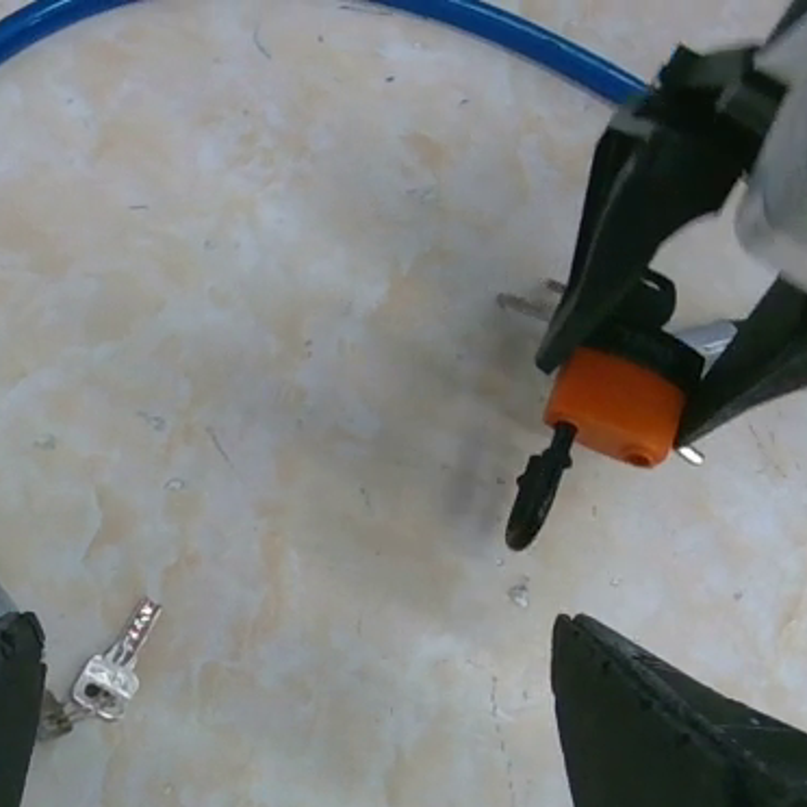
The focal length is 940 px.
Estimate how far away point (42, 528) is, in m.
0.315
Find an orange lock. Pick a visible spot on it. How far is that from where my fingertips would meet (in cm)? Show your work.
Where the fingertips would meet: at (295, 642), depth ≈ 14.9 cm
Orange lock: at (615, 400), depth ≈ 30.5 cm
Ahead = object depth − fingertip depth = 30.5 − 14.9 = 15.6 cm
Right of the fingertips ≈ 10.4 cm
Down from the fingertips ≈ -5.8 cm
Distance = √(ahead² + right² + down²) = √(15.6² + 10.4² + (-5.8)²) = 19.6 cm
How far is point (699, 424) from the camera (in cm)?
29.9
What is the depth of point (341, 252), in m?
0.374
